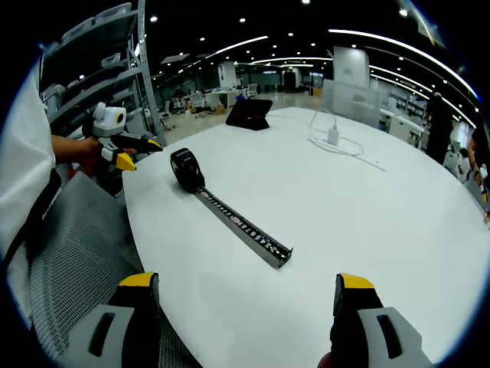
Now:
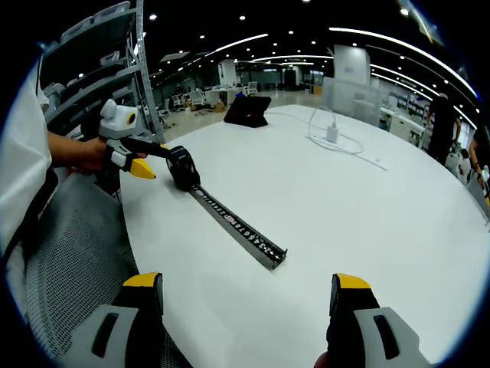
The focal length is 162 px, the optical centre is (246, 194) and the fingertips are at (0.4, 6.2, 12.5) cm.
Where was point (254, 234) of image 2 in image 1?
[260, 234]
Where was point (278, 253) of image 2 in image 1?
[283, 252]
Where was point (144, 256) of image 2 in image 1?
[149, 255]
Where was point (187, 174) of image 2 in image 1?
[192, 176]
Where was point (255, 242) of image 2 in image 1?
[261, 242]
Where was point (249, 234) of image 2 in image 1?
[256, 235]
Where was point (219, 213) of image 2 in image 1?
[225, 214]
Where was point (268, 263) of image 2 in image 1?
[274, 262]
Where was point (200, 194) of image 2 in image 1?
[205, 196]
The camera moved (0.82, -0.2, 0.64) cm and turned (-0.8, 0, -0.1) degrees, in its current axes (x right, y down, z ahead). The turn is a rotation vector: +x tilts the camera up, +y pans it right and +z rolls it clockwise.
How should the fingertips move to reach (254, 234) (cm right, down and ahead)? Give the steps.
Match in image 1: (260, 234)
Lens distortion: small
Without the rotation = (260, 234) rotated by (0.8, 0, 0.1) degrees = (260, 232)
Parallax in x = 260 - 254 = 6 px, too small to triangulate
Depth ≈ 21.9 cm
Right of the camera = (x - centre x) * depth / focal length = (254 - 246) * 21.9 / 162 = 1.1 cm
Down from the camera = (y - centre y) * depth / focal length = (234 - 194) * 21.9 / 162 = 5.4 cm
Offset = (right, down, depth) - fingertips = (1.1, 5.4, 21.9) - (0.4, 6.2, 12.5) = (0.7, -0.8, 9.4) cm
Would the fingertips close on that exact spot? no
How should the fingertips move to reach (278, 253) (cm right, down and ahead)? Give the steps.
Match in image 1: (283, 252)
Lens distortion: small
Without the rotation = (283, 252) rotated by (0.8, 0, 0.1) degrees = (283, 250)
Parallax in x = 283 - 278 = 5 px, too small to triangulate
Depth ≈ 19.0 cm
Right of the camera ≈ 3.9 cm
Down from the camera ≈ 7.3 cm
Offset = (right, down, depth) - fingertips = (3.9, 7.3, 19.0) - (0.4, 6.2, 12.5) = (3.5, 1.1, 6.5) cm
Would the fingertips close on that exact spot? no
